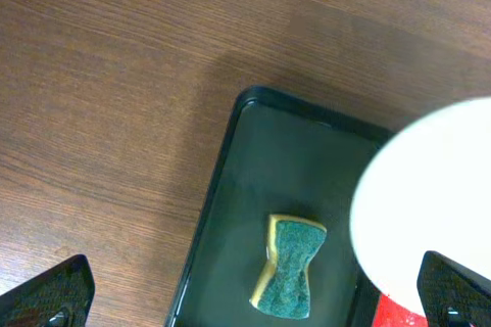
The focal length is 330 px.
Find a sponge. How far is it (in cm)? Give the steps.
Pixel: (290, 267)
Edge pixels: (277, 317), (300, 217)
Size in pixels = sqrt((300 - 277)^2 + (317 - 217)^2) = 103 px
True size ≈ 9.5 cm
Depth = focal length * true size / size in pixels = 330 * 9.5 / 103 = 30.4 cm
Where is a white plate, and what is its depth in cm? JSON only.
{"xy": [472, 194], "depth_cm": 24.0}
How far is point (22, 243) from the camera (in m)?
0.316
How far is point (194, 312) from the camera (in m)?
0.328
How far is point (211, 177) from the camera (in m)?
0.323
